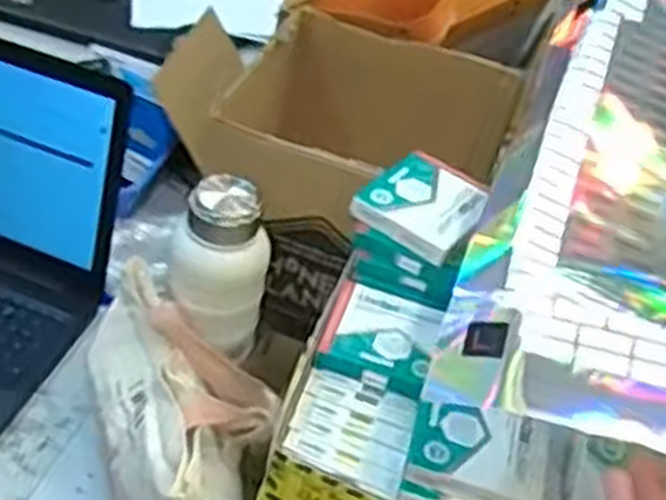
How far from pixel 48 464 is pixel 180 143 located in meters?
0.44

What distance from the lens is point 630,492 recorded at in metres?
0.52

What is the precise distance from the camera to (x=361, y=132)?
1091mm

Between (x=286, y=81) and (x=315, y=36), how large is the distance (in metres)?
0.06

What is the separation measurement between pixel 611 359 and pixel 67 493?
523 millimetres

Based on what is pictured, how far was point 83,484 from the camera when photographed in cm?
87.0

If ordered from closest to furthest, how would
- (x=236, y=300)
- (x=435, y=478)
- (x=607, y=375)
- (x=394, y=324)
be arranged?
(x=607, y=375) < (x=435, y=478) < (x=394, y=324) < (x=236, y=300)

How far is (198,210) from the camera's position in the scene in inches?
31.92

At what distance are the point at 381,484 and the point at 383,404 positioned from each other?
6.9 cm

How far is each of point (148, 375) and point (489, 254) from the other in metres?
0.33

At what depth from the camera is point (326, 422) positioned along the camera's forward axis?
66.3cm

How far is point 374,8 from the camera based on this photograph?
1045mm

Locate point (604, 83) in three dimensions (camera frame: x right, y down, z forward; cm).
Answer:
(16.9, -10.6, 67.0)

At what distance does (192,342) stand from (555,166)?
1.072 feet

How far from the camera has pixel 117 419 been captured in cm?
79.1

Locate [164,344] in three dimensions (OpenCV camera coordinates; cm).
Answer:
(-13.9, 7.7, 80.2)

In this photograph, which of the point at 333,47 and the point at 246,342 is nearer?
the point at 246,342

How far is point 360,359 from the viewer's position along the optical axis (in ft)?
2.29

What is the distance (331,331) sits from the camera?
27.85 inches

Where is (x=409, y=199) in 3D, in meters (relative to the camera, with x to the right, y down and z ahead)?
(0.054, -0.037, 0.752)

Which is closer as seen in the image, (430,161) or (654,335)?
(654,335)

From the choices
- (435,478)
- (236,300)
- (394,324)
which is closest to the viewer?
(435,478)

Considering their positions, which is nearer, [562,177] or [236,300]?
[562,177]
